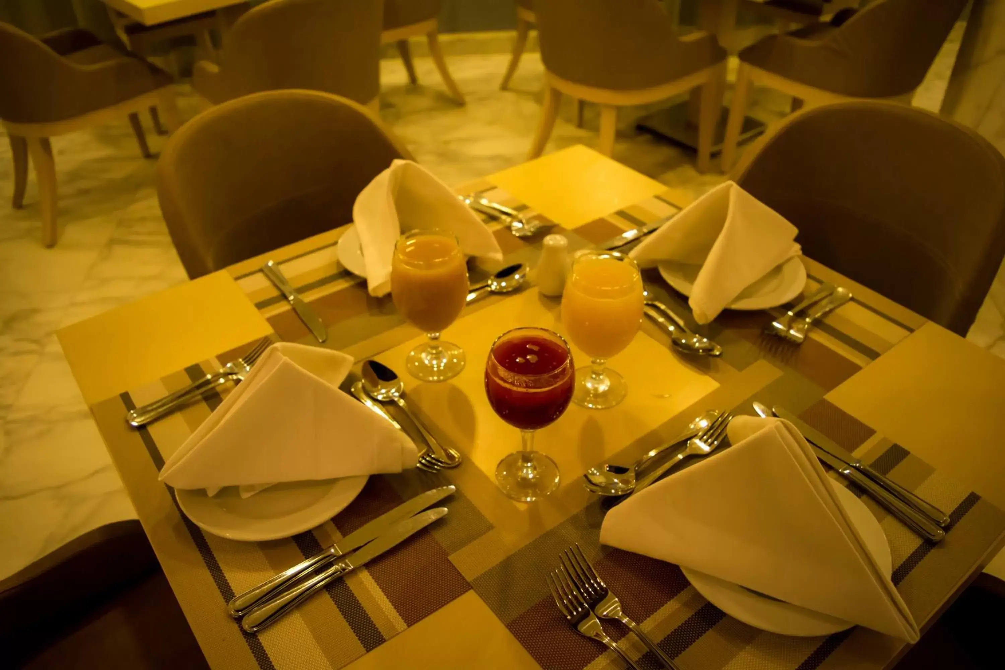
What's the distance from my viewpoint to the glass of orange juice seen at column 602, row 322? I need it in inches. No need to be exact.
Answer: 34 in.
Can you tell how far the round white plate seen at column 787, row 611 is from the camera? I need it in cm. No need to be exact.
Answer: 72 cm.
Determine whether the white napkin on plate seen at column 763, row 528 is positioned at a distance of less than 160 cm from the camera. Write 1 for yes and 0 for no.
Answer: 1
